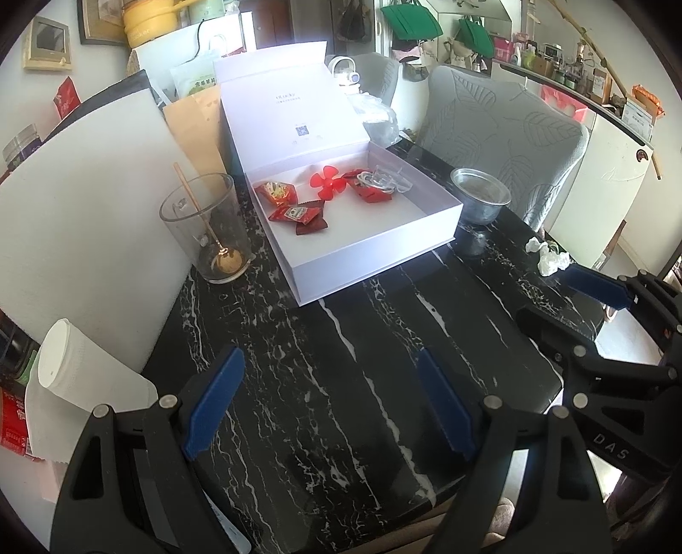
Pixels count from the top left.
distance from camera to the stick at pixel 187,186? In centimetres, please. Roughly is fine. 26 cm
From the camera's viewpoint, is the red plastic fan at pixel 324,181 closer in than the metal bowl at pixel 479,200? no
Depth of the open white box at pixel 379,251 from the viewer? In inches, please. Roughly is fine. 11 in
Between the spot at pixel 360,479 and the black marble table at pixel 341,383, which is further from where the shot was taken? the black marble table at pixel 341,383
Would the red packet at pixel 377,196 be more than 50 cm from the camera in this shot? no
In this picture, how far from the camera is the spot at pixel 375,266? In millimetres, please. 287 mm
